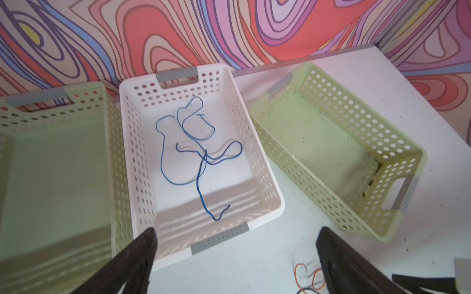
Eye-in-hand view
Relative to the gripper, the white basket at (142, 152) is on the left.
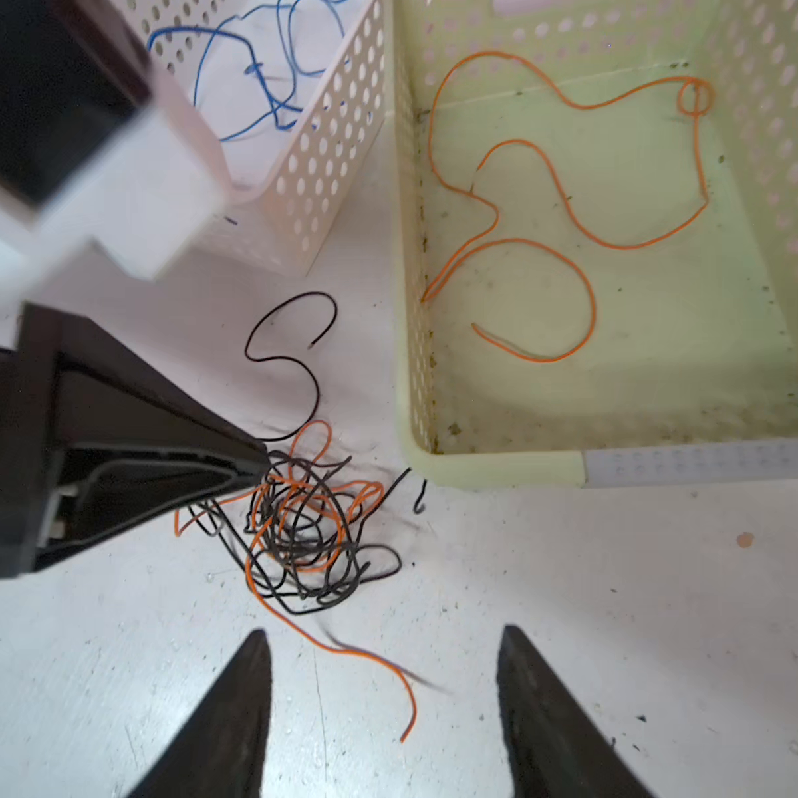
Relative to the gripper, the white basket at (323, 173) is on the left.
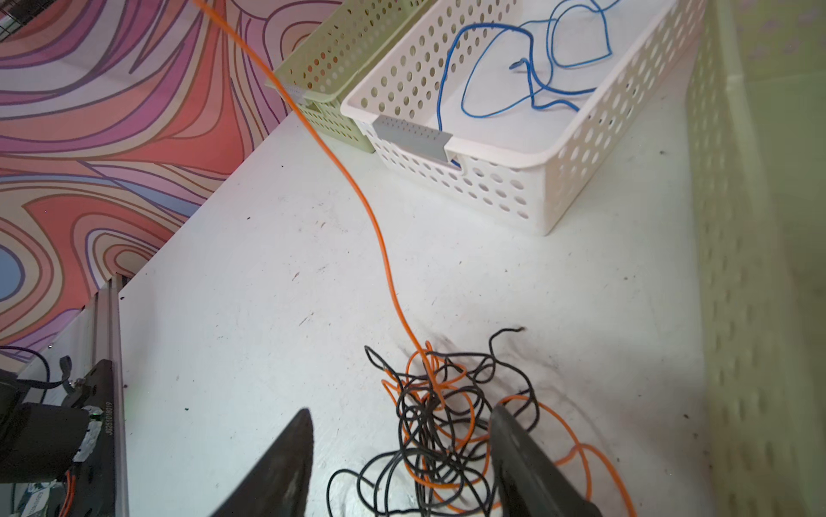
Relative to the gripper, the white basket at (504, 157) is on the right.
